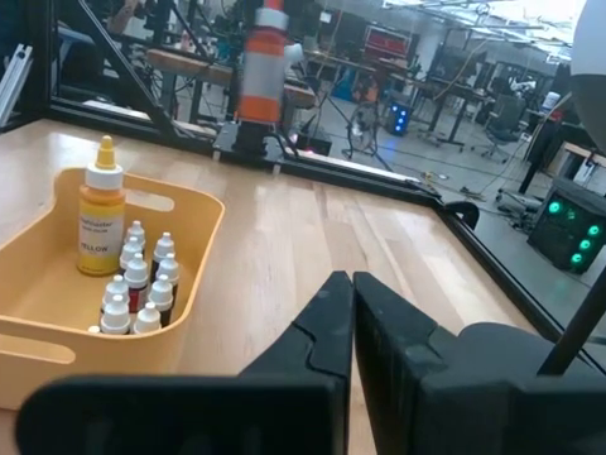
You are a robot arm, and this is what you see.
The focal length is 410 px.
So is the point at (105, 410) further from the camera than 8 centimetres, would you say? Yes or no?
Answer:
no
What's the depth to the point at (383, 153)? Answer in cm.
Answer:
350.3 centimetres
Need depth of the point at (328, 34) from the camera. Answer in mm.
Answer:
3408 millimetres
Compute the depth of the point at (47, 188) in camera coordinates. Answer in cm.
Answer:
47.1 centimetres
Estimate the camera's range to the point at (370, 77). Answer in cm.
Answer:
356.8 centimetres
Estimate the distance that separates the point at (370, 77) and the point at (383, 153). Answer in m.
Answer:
0.686 metres
